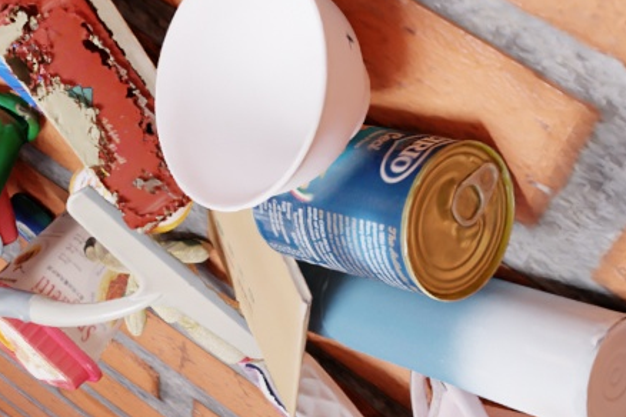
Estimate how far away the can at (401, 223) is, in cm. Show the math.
Endpoints: (253, 208), (494, 275)
Physical size ~ 12.3 cm
Size in the image = sqrt((494 - 253)**2 + (275 - 208)**2) = 250 px
Focal length ~ 1310 px
Depth = focal length * physical size / size in the image = 1310 * 12.3 / 250 = 64.5 cm
